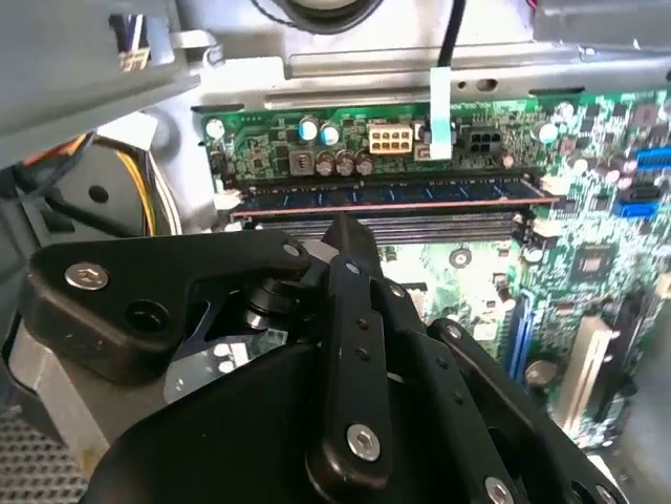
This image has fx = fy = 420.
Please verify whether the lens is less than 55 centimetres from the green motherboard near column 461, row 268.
Yep.

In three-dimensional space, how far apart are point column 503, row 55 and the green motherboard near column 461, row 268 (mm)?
Straight line: 105 millimetres.

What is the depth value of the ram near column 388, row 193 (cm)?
Estimated at 18.0 centimetres.

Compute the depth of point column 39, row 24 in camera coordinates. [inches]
The camera is 3.5 inches from point column 39, row 24.

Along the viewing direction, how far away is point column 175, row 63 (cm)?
That's 16.5 centimetres.

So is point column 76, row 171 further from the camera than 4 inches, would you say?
Yep.

